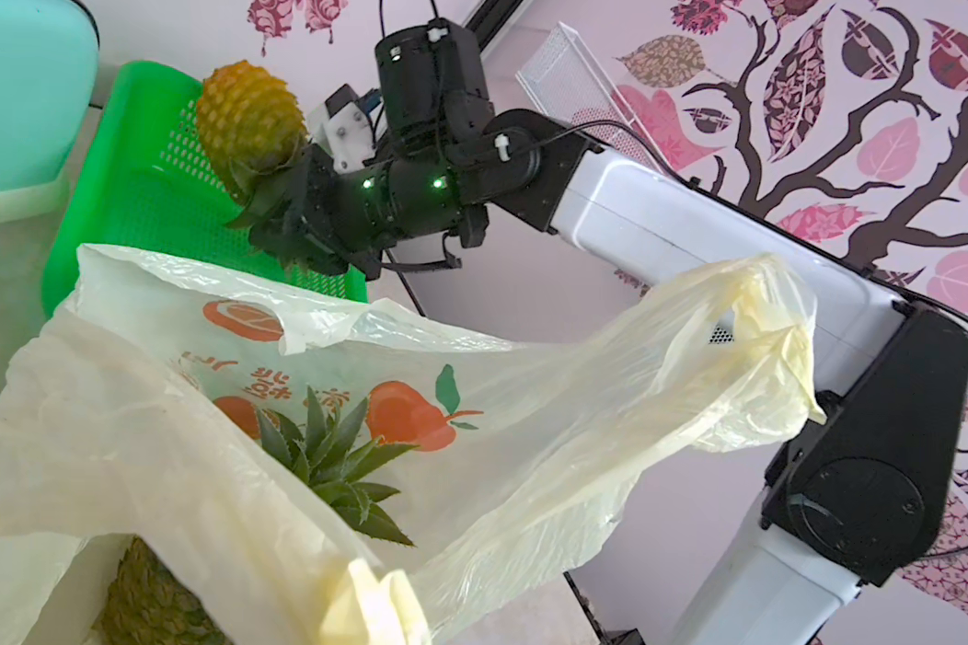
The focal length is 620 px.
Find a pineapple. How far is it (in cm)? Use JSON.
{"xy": [250, 115], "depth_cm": 52.8}
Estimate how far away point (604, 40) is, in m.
0.784
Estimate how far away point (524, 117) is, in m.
0.391
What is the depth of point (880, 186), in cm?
61.1
